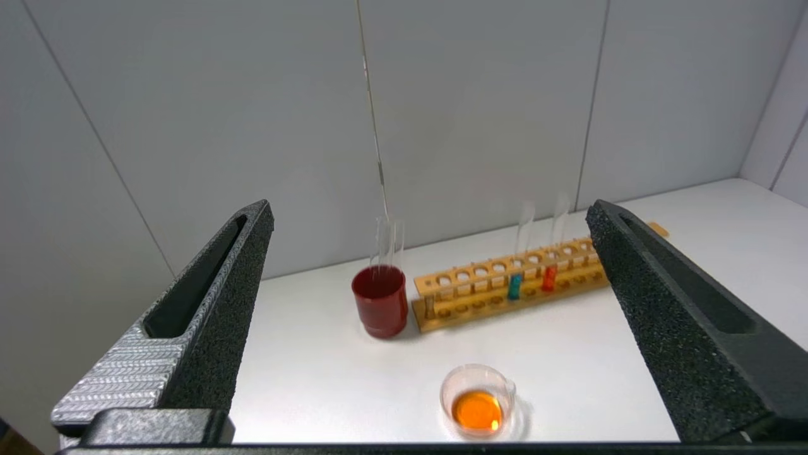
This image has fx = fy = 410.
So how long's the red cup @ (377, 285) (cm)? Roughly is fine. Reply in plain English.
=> Roughly 11 cm.
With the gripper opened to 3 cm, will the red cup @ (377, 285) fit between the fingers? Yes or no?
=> no
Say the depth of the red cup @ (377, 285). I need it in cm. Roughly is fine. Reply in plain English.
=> I'd estimate 64 cm.
